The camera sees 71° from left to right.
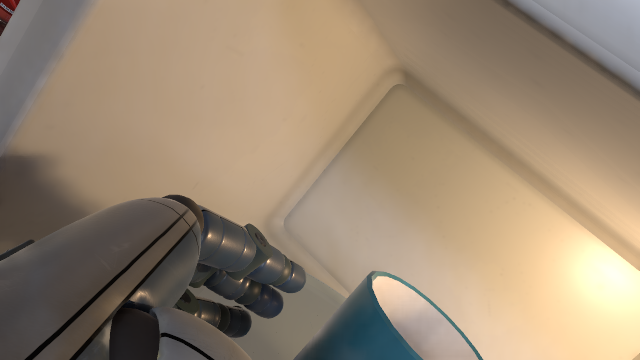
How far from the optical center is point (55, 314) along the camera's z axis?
0.07m

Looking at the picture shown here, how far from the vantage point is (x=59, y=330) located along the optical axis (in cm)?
6.4

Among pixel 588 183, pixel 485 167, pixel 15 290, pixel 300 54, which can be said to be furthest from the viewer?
pixel 485 167

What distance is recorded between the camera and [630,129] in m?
0.11

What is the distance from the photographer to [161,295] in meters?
0.09

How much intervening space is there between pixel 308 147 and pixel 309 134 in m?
0.02

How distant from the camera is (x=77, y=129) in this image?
168mm

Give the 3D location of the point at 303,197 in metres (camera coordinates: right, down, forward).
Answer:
(-0.016, 0.017, 0.432)

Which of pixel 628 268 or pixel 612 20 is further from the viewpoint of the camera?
pixel 628 268

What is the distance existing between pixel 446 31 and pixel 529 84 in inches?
1.40

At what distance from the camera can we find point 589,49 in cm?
9.3

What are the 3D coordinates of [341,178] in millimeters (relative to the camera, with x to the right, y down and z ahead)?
(20, -1, 419)

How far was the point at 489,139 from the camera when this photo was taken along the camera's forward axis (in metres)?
0.37

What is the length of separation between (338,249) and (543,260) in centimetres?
17.4

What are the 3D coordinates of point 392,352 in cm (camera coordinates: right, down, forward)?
(3.0, 7.2, 18.6)

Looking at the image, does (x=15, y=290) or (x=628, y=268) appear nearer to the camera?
(x=15, y=290)

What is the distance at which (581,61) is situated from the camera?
0.315 ft

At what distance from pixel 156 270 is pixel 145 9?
0.10m

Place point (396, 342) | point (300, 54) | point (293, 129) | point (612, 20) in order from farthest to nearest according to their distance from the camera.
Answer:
point (293, 129)
point (300, 54)
point (396, 342)
point (612, 20)

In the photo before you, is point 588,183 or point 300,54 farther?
point 300,54

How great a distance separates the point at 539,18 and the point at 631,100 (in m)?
0.03

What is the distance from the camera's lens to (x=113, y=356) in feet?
0.23
